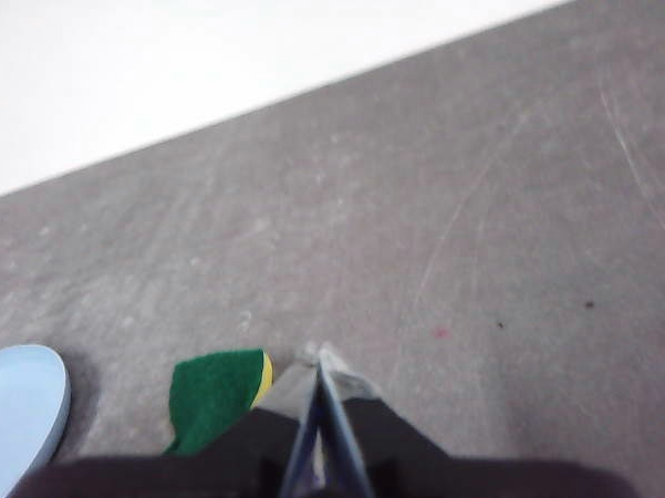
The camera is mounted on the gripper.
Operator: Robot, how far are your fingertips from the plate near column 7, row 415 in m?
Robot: 0.390 m
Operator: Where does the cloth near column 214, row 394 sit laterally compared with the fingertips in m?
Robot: 0.066 m left
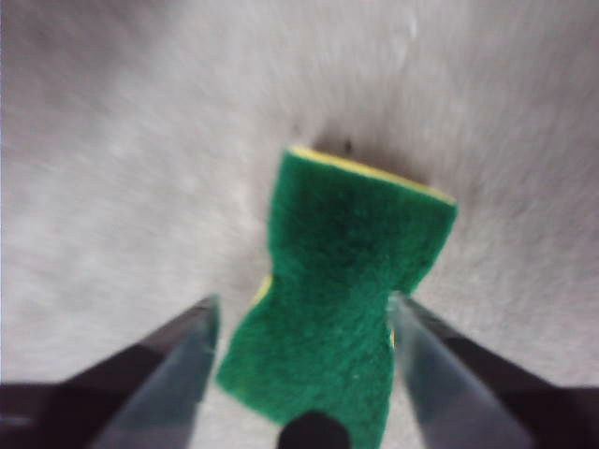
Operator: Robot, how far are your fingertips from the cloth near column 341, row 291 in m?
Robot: 0.023 m
